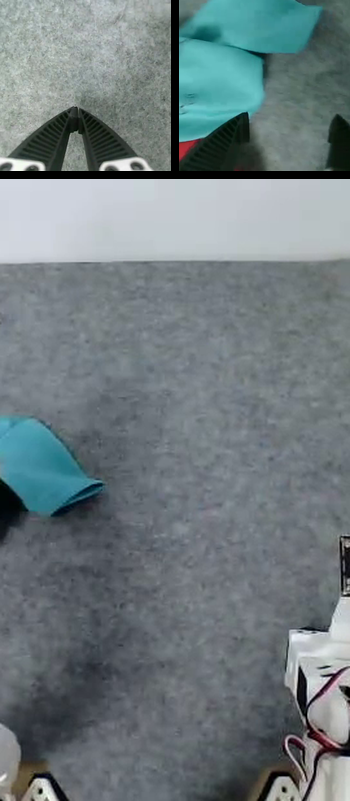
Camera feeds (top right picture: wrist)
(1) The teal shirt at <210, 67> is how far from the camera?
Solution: 19.5 cm.
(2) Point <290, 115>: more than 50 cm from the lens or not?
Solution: No.
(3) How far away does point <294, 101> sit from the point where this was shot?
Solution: 23.2 cm.
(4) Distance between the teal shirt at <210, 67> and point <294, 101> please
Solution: 10.5 cm.
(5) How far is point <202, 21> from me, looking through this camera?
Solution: 19.9 cm.
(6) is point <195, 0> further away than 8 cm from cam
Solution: Yes.
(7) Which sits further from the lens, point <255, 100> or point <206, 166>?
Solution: Point <255, 100>.
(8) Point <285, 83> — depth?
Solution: 22.4 cm.
